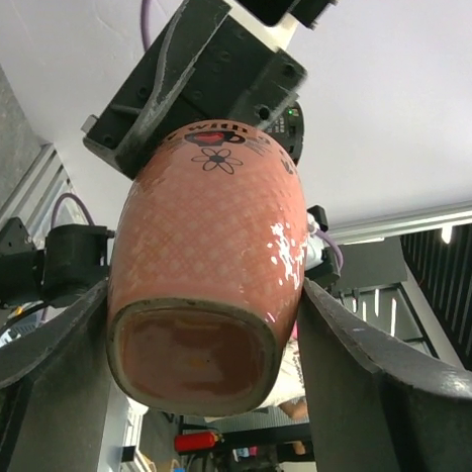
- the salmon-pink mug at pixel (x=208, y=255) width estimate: 0.05 meters
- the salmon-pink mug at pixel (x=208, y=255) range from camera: 0.11 meters
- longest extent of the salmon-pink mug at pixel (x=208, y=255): 0.10 meters
